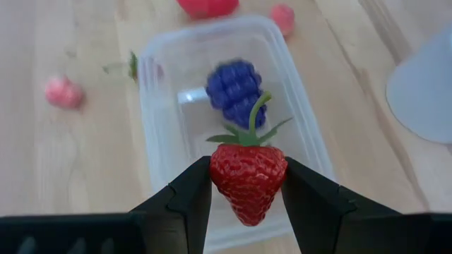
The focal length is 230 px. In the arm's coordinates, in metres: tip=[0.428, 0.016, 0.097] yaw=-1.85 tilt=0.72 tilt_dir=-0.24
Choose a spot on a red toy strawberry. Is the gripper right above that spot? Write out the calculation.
Red toy strawberry: pixel (248, 180)
Spot straight below the gripper: (248, 169)
Offset right in the picture ≈ -0.002 m
Offset up in the picture ≈ -0.009 m
Picture right, in the arm's axes = (cos(yaw), sin(yaw)) = (cos(-1.85), sin(-1.85)) = (-0.276, -0.961)
Picture up, in the arm's axes = (-sin(yaw), cos(yaw)) = (0.961, -0.276)
Move = offset right · picture right + offset up · picture up = -0.002 · (-0.276, -0.961) + (-0.009) · (0.961, -0.276) = (-0.008, 0.004) m
New position = tip + move = (0.428, 0.016) + (-0.008, 0.004) = (0.420, 0.020) m
Distance to move = √((-0.008)² + 0.004²) = 0.009 m
Lined up (within 0.02 m)? 0.009 < 0.02, so yes
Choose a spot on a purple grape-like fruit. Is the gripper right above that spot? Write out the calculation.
Purple grape-like fruit: pixel (232, 87)
Spot straight below the gripper: (248, 169)
Offset right in the picture ≈ -0.008 m
Offset up in the picture ≈ 0.077 m
Picture right, in the arm's axes = (cos(yaw), sin(yaw)) = (cos(-1.85), sin(-1.85)) = (-0.276, -0.961)
Picture up, in the arm's axes = (-sin(yaw), cos(yaw)) = (0.961, -0.276)
Move = offset right · picture right + offset up · picture up = -0.008 · (-0.276, -0.961) + 0.077 · (0.961, -0.276) = (0.076, -0.014) m
New position = tip + move = (0.428, 0.016) + (0.076, -0.014) = (0.504, 0.002) m
Distance to move = √(0.076² + (-0.014)²) = 0.077 m
Lined up (within 0.02 m)? 0.077 ≥ 0.02, so no
